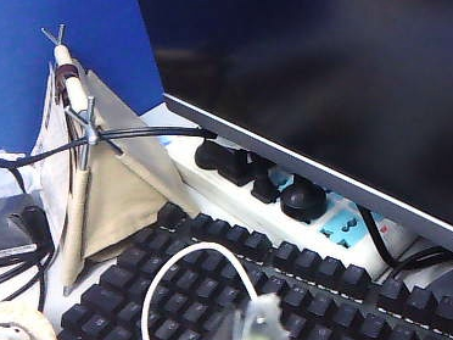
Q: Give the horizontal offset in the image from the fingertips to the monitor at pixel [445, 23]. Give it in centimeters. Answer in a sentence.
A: Taken left-right from the claw, the monitor at pixel [445, 23] is located 6.6 cm right.
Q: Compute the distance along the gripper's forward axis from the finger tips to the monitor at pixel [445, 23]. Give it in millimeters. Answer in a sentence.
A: Depth-wise, along the approach, the monitor at pixel [445, 23] lies in front of the fingers by 142 mm.
